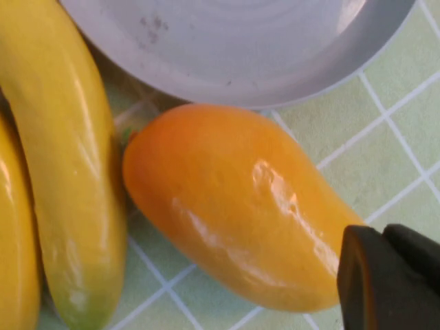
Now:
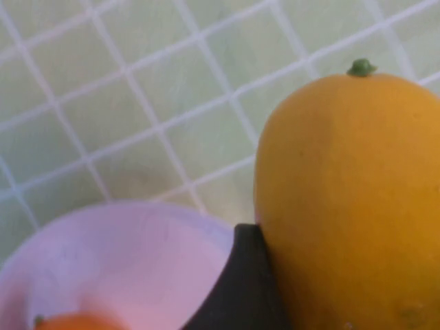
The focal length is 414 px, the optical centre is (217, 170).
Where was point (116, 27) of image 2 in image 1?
out of view
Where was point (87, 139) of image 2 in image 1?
out of view
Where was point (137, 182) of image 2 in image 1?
out of view
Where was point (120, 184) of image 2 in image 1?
out of view
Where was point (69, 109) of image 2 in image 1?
out of view
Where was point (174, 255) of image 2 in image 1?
out of view
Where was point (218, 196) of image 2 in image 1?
out of view
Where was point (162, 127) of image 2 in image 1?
out of view
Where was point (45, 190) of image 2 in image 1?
out of view
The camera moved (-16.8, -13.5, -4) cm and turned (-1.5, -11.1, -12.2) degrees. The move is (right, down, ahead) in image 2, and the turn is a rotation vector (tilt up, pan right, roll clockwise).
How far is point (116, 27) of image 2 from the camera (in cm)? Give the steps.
Same point in image 1: out of view, so can't triangulate
Depth by eye ≈ 24.2 cm
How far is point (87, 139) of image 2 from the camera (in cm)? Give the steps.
Same point in image 1: out of view, so can't triangulate
Depth by eye ≈ 24.7 cm
